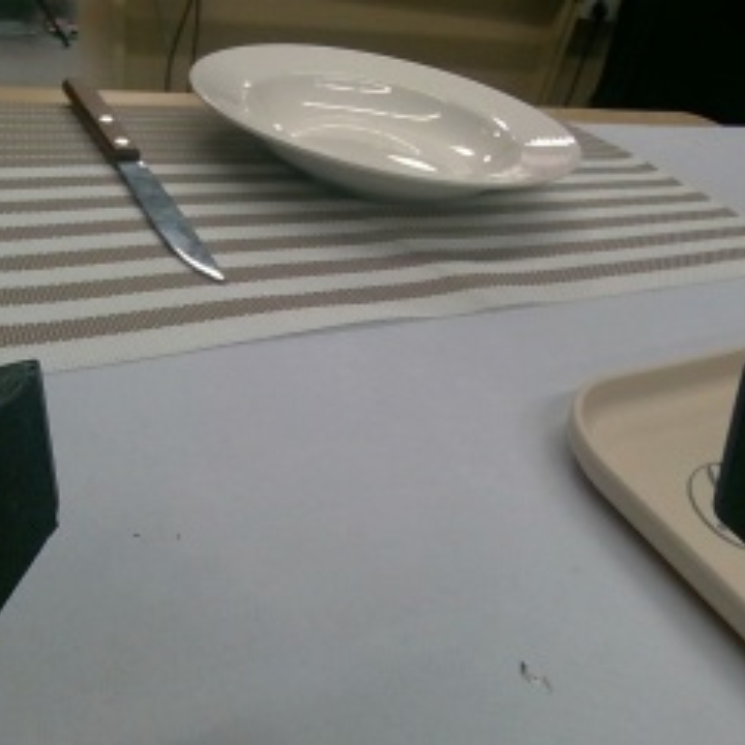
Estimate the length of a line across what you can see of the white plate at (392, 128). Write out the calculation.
Real size ≈ 19.4 cm
Opposite edges: (189, 79), (565, 173)
Size in pixels = sqrt((565 - 189)^2 + (173 - 79)^2) = 388 px
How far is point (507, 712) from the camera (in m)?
0.142
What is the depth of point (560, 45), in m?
1.732
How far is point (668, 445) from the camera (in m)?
0.220
